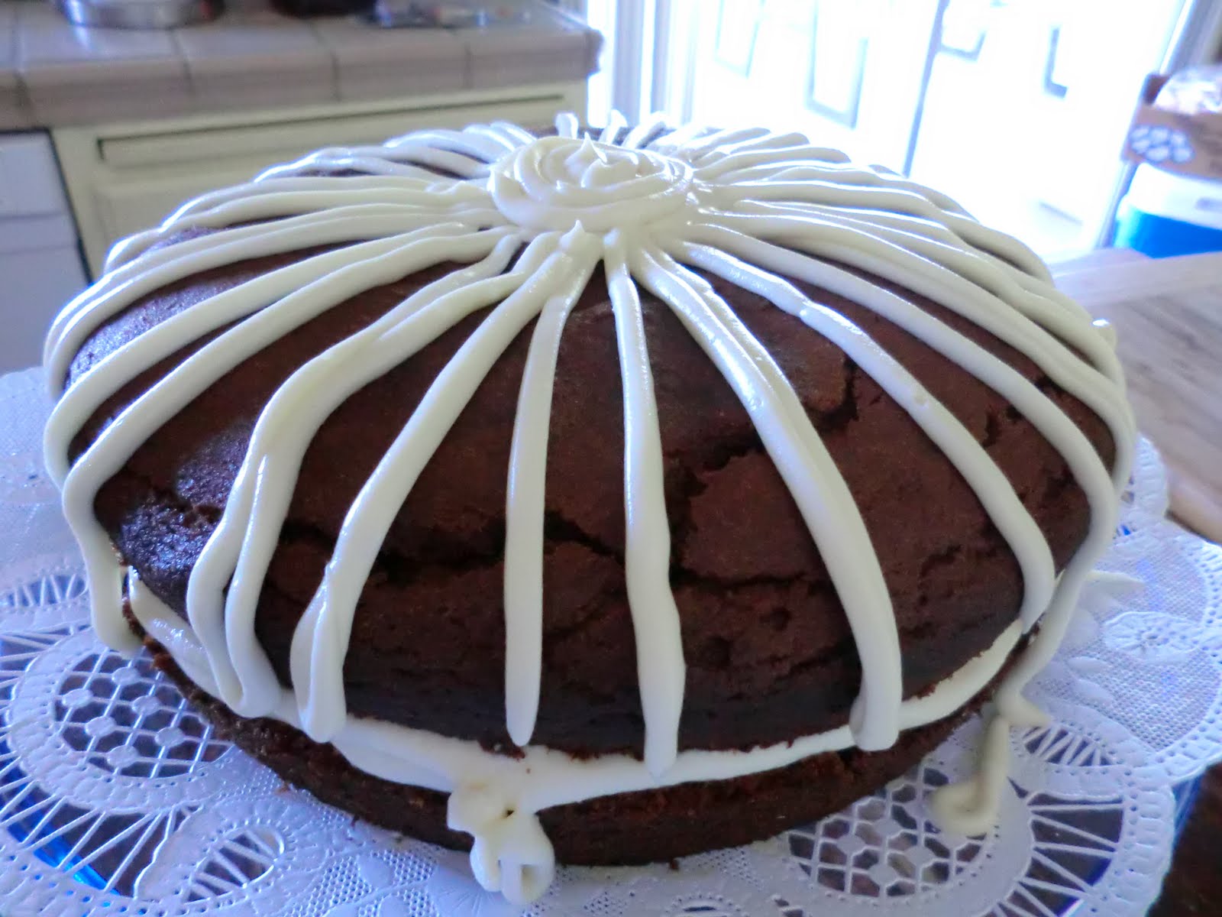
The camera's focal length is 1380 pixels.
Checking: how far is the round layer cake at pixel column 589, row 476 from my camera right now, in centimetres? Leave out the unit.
28.8
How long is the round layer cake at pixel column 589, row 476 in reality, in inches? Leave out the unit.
9.3
